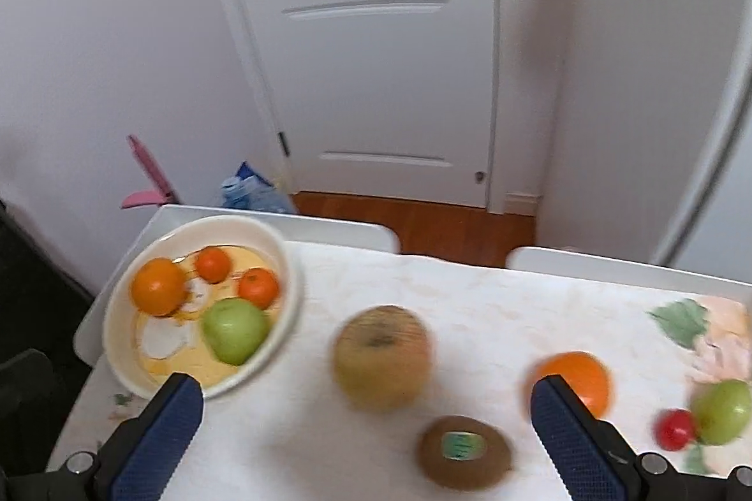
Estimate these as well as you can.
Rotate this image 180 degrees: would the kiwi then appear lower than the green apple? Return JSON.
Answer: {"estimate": "no"}
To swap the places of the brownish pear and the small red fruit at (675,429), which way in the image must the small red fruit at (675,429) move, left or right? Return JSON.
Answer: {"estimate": "left"}
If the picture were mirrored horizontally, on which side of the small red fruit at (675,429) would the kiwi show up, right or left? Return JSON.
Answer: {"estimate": "right"}
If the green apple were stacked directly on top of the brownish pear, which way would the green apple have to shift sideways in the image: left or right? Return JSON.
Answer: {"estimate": "right"}
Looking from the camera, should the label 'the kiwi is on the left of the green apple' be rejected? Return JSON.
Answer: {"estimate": "yes"}
